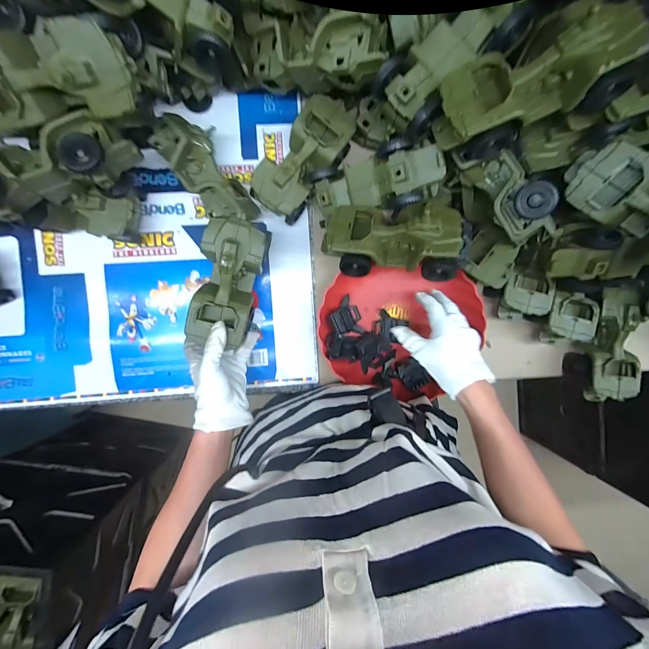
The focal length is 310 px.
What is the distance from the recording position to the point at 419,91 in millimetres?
357

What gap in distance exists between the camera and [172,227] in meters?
0.502

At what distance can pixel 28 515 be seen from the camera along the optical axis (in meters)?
0.690

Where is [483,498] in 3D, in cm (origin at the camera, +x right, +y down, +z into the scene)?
(16.2, 17.6, 32.1)

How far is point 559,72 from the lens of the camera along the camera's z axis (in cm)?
30.1

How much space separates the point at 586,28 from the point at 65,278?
0.708m

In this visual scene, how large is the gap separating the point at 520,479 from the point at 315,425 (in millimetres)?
234

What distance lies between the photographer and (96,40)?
0.302m

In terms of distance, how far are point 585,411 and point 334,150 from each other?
1.070 m

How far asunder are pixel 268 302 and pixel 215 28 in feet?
1.145

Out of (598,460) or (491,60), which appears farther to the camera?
(598,460)

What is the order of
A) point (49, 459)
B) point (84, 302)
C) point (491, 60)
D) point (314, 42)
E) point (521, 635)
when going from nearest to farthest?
1. point (521, 635)
2. point (491, 60)
3. point (314, 42)
4. point (84, 302)
5. point (49, 459)

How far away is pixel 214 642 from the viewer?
0.556 feet

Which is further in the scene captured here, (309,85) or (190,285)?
(190,285)

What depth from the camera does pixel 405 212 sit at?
0.461 m

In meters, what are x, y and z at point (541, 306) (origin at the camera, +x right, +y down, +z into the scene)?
(0.327, -0.027, 0.466)

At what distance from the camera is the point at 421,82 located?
0.353 metres

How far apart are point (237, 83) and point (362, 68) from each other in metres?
0.201

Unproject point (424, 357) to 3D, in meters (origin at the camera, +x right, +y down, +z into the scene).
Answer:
(0.132, 0.042, 0.413)

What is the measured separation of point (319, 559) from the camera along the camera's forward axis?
196mm

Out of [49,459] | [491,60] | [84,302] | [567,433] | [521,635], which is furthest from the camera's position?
[567,433]

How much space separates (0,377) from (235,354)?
377 millimetres

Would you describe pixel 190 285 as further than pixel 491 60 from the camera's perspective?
Yes
